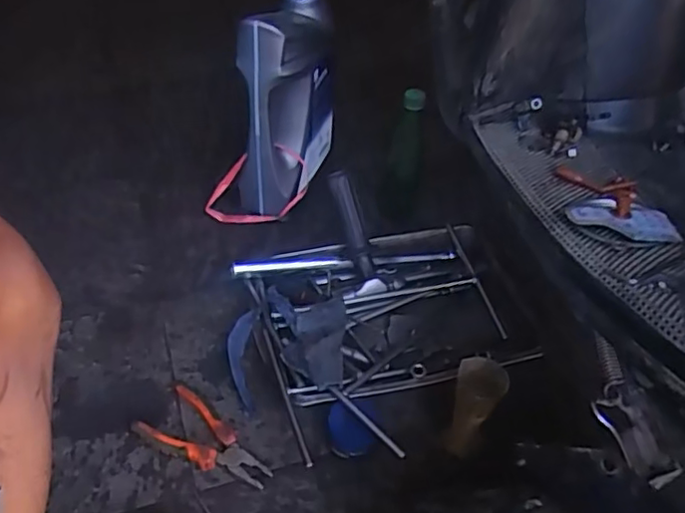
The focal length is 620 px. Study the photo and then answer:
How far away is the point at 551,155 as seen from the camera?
0.708m

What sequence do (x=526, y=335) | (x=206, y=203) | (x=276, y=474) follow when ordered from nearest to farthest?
(x=276, y=474) → (x=526, y=335) → (x=206, y=203)

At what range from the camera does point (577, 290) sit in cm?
56.3

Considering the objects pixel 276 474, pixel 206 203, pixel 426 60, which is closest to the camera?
pixel 276 474

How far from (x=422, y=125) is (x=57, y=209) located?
2.307 ft

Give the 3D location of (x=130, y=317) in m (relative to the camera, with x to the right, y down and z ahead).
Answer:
(-0.296, 0.085, 0.837)

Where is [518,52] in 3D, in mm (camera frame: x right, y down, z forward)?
(198, -232, 723)

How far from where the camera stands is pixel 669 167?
27.52 inches

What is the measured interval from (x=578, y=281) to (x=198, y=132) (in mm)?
737

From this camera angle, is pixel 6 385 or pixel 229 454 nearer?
pixel 6 385

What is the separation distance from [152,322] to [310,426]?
0.278 metres

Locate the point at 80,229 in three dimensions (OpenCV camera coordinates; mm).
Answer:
(-420, -43, 960)

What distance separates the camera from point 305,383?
2.329 feet

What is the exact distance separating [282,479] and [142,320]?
305 mm

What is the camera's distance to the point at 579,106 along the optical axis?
2.405ft

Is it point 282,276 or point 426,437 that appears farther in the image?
point 282,276

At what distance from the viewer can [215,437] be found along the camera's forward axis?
710 mm

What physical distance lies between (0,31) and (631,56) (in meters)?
1.208

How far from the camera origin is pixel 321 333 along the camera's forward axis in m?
0.735

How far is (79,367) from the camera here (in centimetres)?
77.7

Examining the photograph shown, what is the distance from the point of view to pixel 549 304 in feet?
2.721

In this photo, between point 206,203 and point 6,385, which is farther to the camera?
point 206,203

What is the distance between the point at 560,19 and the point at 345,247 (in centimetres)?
37.4
